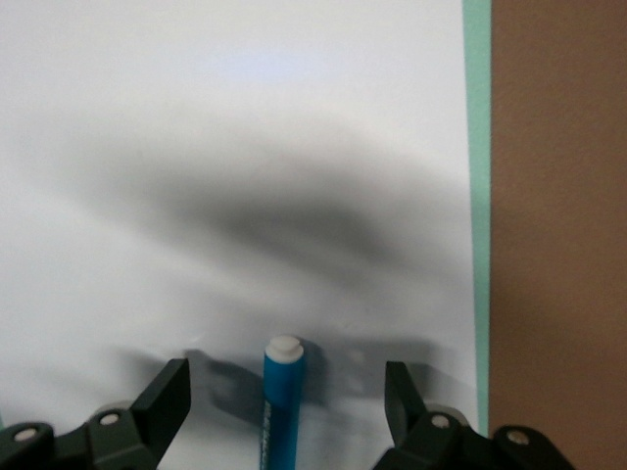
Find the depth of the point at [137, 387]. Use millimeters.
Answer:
~164 mm
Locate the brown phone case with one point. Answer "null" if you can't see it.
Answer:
null
